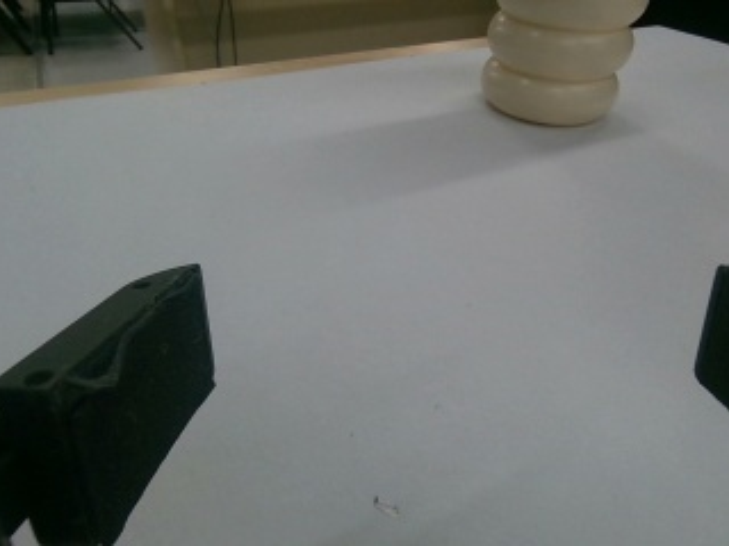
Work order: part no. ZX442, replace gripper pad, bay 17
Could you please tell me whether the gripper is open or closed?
The gripper is open, with its two dark fingers spread wide apart.
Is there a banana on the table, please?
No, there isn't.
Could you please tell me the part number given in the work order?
It is ZX442.
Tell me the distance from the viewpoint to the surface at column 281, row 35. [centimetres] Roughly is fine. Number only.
151
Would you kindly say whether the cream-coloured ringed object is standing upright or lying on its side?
It is standing upright on the white surface.
